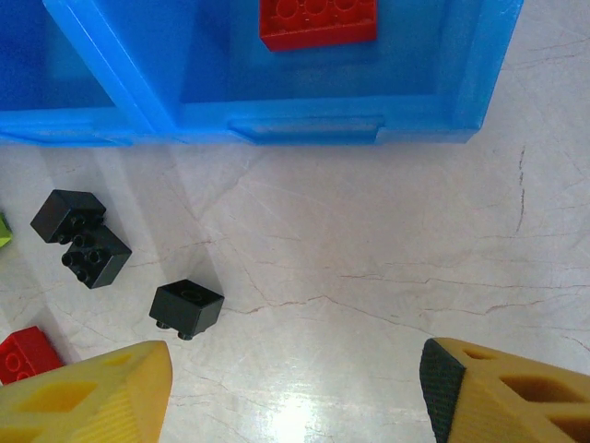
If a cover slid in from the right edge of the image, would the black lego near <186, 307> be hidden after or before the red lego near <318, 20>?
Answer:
after
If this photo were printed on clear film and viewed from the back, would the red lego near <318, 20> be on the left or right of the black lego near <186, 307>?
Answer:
left
